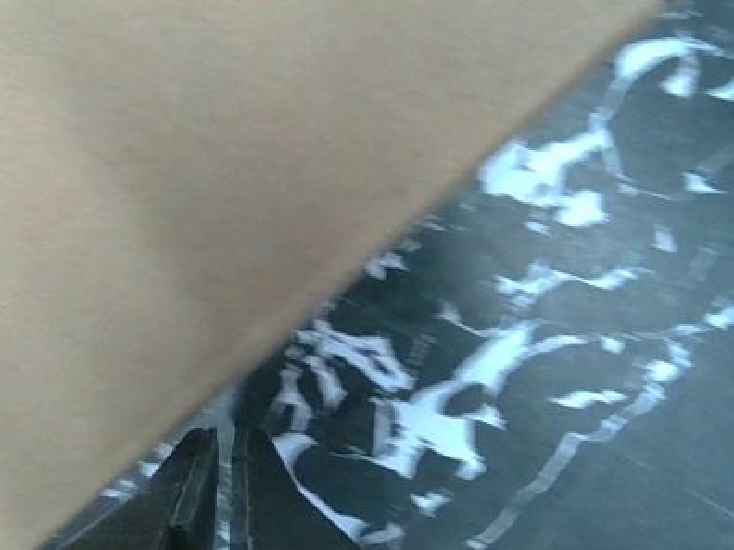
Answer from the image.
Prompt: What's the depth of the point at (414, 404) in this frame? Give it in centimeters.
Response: 16.0

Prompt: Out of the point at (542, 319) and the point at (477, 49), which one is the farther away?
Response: point at (542, 319)

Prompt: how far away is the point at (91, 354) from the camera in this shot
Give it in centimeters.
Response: 10.9

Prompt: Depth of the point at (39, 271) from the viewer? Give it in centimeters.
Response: 10.7

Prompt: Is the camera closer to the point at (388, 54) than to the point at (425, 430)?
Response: Yes

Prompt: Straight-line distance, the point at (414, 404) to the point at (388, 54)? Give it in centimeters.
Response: 8.0

